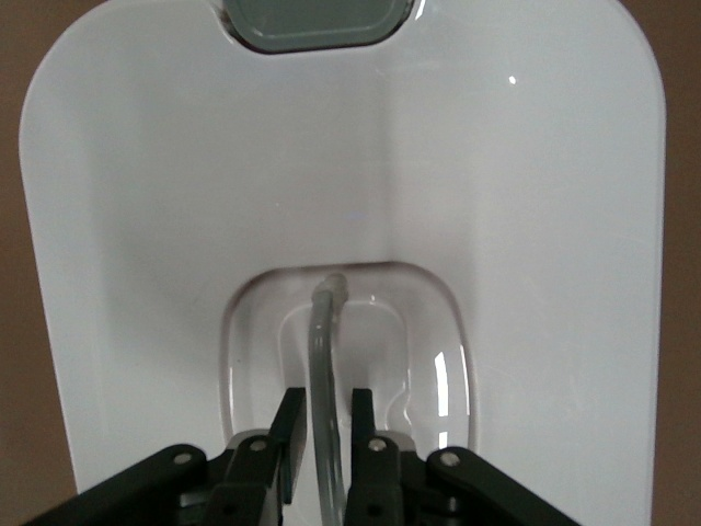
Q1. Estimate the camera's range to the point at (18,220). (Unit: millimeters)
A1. It's 166 mm away.

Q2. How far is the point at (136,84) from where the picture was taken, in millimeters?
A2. The camera is 147 mm from the point at (136,84).

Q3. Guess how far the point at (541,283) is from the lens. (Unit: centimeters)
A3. The point at (541,283) sits about 15.1 cm away.

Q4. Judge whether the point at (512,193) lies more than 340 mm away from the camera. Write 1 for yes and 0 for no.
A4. 0

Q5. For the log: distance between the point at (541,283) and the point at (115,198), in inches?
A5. Around 6.2 in.

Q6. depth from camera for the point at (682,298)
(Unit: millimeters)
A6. Somewhere near 151 mm.

